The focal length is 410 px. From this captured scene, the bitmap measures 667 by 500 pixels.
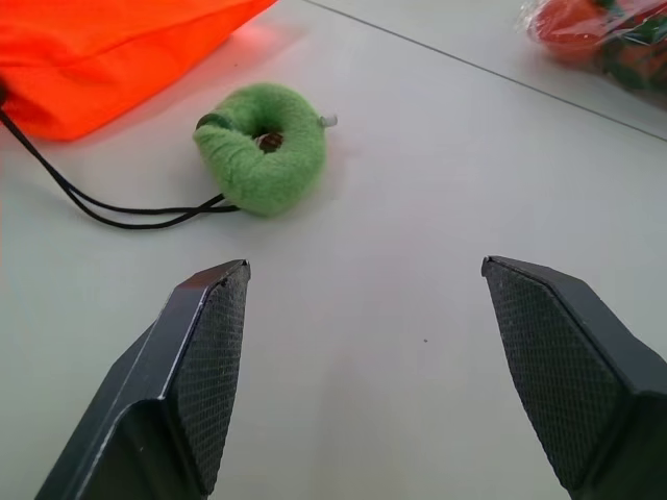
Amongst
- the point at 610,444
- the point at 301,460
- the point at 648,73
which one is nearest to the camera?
the point at 610,444

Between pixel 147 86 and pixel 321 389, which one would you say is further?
pixel 147 86

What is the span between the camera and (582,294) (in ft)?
0.24

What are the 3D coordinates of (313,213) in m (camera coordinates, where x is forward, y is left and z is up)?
(0.182, 0.007, 0.016)

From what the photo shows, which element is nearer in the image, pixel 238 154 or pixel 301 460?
pixel 301 460

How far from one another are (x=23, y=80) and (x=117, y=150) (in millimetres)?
46

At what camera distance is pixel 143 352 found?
0.208 ft

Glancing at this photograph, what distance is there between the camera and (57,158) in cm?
19.4

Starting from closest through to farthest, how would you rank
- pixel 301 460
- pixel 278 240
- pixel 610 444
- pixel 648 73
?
pixel 610 444
pixel 301 460
pixel 278 240
pixel 648 73

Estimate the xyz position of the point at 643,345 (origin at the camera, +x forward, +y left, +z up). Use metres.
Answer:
(0.062, -0.048, -0.015)

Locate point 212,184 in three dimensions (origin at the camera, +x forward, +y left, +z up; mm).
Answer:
(189, 54, 29)

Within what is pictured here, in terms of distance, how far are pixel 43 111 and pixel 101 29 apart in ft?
0.17

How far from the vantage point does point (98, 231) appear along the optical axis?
0.553ft

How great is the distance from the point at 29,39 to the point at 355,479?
224 millimetres

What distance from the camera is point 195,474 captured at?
0.06 m

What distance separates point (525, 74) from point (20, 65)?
287 millimetres

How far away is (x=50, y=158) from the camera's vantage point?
0.19m

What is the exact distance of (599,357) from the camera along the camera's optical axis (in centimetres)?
6.1

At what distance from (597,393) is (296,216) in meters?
0.14

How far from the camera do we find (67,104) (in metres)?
0.19

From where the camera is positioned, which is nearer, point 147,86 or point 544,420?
point 544,420

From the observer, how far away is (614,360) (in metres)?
0.06
